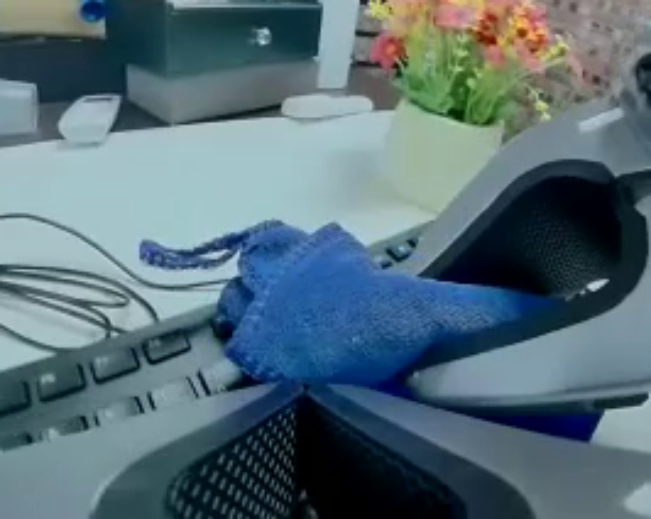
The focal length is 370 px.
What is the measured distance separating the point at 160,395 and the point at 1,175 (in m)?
0.256

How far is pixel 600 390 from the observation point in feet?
0.260

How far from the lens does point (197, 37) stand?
30.5cm

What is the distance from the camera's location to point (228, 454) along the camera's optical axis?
0.074 meters

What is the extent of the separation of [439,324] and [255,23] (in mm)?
379

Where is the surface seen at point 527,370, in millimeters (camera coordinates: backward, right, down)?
(-93, 54, 31)

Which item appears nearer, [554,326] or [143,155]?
[554,326]

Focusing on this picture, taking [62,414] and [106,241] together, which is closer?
[62,414]

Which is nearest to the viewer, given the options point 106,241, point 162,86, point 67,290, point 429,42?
point 67,290

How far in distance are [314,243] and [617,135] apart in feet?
0.349

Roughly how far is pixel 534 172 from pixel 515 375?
0.220ft

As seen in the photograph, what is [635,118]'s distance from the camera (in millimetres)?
91

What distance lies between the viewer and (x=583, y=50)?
4.746 feet

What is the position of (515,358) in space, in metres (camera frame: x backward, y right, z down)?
(-0.097, 0.052, 0.028)

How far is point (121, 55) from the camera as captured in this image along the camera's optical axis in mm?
347

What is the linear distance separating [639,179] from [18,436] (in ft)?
0.666

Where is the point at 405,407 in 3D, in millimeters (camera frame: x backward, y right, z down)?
(-101, 22, 42)

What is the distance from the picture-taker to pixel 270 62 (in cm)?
39.9

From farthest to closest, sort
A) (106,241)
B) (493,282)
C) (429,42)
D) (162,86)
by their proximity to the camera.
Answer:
(162,86) > (429,42) > (106,241) > (493,282)

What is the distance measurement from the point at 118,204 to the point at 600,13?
2.126m

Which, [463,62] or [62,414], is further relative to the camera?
[463,62]

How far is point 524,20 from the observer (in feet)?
0.760

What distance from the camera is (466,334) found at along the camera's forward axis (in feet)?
0.374
